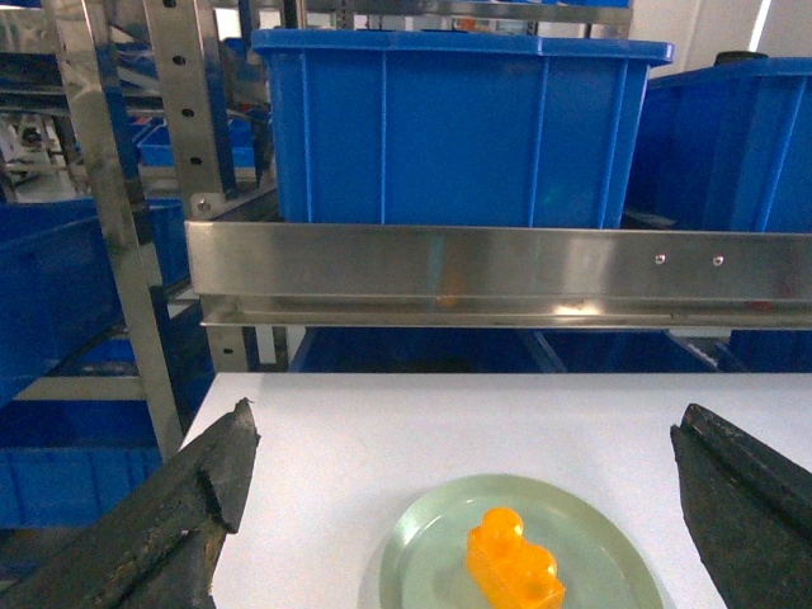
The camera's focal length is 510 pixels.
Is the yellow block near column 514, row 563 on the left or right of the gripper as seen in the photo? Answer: right
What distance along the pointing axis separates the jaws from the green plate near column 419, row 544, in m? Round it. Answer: 0.16
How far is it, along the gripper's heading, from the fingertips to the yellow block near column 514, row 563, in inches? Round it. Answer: 4
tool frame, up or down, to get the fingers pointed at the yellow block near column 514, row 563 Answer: down
